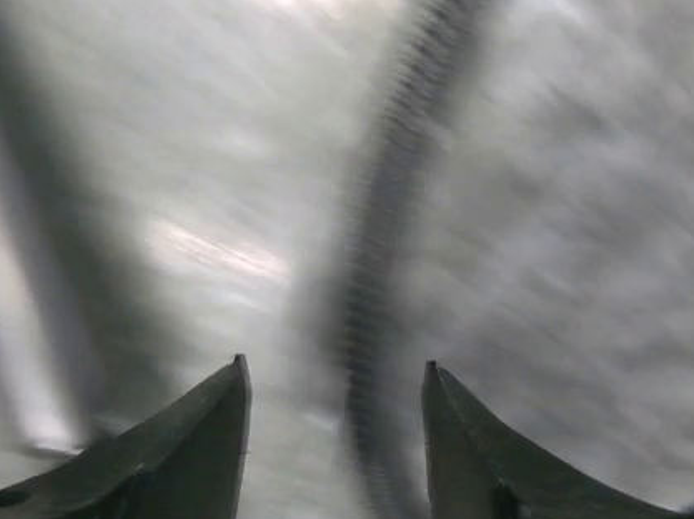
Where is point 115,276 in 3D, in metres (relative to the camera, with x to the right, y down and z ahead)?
(-0.064, 0.005, 0.182)

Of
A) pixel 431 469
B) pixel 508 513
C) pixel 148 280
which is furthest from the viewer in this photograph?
pixel 148 280

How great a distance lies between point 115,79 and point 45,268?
5.2cm

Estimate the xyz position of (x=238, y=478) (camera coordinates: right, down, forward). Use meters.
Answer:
(-0.023, 0.047, 0.138)

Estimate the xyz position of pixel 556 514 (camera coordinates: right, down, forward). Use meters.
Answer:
(0.022, 0.027, 0.067)

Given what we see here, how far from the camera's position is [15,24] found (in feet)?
0.554

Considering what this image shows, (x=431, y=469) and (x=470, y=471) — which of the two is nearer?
(x=470, y=471)

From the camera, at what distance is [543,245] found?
0.545 feet

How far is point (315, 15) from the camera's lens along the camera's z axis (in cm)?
16.0

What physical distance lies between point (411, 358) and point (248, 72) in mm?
85

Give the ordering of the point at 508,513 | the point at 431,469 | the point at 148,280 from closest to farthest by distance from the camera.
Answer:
the point at 508,513
the point at 431,469
the point at 148,280

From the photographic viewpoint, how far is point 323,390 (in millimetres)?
183

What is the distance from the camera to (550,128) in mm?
159

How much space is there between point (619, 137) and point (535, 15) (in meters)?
0.035

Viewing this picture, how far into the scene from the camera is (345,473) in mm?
189

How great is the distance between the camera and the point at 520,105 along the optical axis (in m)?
0.159

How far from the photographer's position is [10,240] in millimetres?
167

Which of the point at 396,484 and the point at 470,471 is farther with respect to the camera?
the point at 396,484

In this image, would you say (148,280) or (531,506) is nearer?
(531,506)

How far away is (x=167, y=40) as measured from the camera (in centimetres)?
16.6

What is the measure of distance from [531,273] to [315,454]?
0.264 feet

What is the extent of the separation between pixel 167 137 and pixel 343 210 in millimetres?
49

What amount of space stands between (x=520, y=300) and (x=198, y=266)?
86 mm
